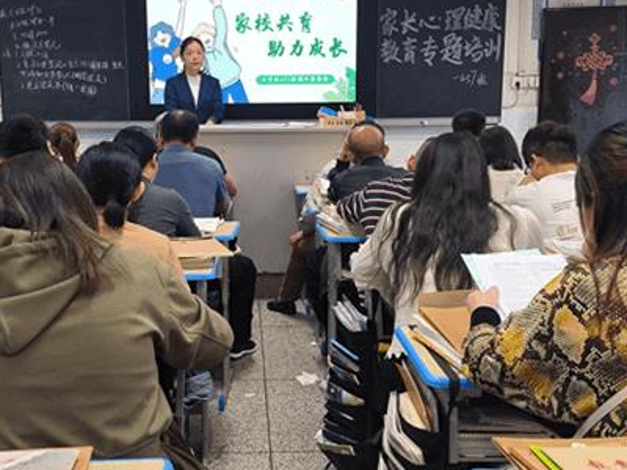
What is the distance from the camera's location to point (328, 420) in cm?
260

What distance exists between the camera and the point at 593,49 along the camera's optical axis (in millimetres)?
5897

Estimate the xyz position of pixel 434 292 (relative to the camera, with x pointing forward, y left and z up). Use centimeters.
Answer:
(223, -35, -17)

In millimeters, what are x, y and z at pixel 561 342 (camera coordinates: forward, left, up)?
(1312, -416, -181)

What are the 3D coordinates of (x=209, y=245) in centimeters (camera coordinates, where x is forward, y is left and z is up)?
(281, 39, -4)

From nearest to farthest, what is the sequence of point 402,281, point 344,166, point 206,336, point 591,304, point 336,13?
point 591,304, point 206,336, point 402,281, point 344,166, point 336,13

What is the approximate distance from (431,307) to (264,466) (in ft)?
3.74

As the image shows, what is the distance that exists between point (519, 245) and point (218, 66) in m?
3.94

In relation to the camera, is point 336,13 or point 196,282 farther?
point 336,13

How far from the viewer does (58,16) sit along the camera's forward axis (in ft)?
18.5

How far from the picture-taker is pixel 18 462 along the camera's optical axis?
1.11 meters

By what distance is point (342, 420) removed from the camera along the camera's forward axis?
2537mm

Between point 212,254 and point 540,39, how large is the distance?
4210 millimetres

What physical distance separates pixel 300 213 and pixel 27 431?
352cm

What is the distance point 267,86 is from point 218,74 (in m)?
0.39

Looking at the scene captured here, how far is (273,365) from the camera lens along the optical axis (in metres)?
3.71

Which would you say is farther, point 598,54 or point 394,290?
point 598,54

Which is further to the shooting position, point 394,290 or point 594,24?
point 594,24

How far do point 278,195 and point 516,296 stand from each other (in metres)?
3.32

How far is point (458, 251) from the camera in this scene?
2.26 m

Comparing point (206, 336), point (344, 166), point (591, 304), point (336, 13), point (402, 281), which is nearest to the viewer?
point (591, 304)

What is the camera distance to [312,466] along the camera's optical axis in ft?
8.98

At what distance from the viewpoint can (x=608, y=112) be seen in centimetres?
599
